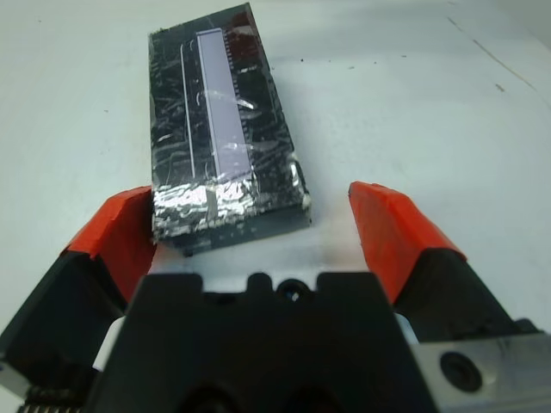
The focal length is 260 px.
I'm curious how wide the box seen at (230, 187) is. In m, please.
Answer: 0.057 m wide.
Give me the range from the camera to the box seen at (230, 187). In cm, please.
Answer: Estimated at 9.7 cm.
